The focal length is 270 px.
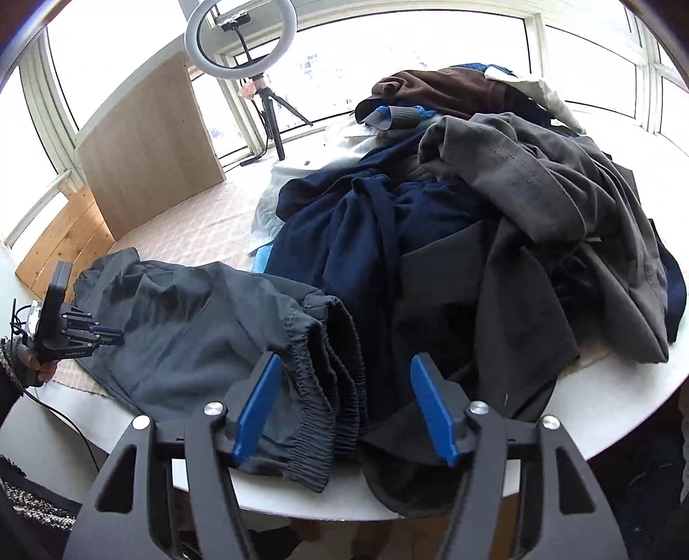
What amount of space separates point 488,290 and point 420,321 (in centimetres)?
3.9

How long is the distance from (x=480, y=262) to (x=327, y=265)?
0.089m

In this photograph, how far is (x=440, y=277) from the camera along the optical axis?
0.130 m

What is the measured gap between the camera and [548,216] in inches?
4.45

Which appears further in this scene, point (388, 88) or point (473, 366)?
point (388, 88)

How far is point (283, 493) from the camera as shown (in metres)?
0.124

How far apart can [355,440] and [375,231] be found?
11.8cm

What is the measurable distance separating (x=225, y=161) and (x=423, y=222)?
27.68 inches

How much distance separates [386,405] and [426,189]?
0.444ft

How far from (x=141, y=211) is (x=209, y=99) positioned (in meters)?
0.379

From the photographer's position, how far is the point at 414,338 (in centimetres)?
12.9

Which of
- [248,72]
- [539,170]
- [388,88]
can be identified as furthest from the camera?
[248,72]

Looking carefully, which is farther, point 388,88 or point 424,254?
point 388,88

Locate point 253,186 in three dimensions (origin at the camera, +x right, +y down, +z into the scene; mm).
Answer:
(-174, -192, 463)

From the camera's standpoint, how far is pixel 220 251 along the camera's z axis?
1.120 feet

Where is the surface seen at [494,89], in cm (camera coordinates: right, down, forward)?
(14.2, -18.7, 16.9)

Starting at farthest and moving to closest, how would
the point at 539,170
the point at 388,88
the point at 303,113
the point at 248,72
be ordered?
1. the point at 303,113
2. the point at 248,72
3. the point at 388,88
4. the point at 539,170

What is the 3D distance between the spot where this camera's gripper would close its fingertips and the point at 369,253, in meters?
0.058

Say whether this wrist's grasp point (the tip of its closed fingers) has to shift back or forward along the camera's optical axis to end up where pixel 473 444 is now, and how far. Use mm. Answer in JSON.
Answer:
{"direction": "back", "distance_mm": 73}

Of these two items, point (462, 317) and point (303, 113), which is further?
point (303, 113)

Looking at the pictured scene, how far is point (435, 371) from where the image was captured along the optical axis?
9.1 centimetres

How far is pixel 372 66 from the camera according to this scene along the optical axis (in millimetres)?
493

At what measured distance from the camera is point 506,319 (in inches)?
4.45

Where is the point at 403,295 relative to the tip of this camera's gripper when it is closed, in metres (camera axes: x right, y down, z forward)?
(0.029, -0.032, 0.006)

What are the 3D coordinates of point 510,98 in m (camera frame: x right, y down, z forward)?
(0.158, -0.178, 0.166)

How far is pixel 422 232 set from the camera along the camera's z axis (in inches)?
5.79

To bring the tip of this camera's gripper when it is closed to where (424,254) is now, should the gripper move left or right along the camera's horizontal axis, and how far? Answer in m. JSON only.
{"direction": "right", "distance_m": 0.042}
